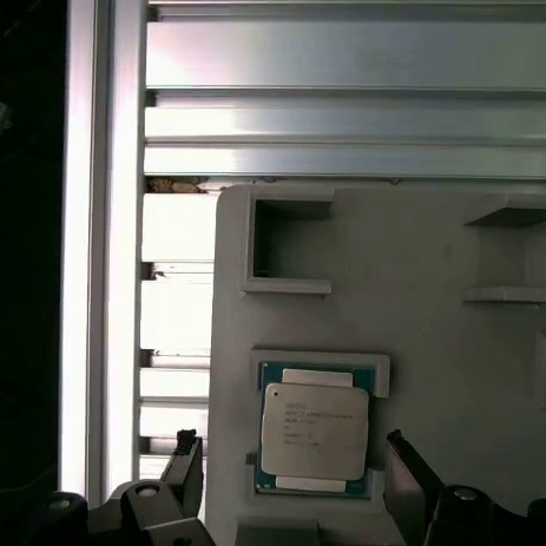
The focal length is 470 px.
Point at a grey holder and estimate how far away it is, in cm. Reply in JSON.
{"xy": [539, 242], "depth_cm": 19.1}
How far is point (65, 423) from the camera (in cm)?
21.2
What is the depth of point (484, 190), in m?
0.210
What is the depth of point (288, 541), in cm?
19.0
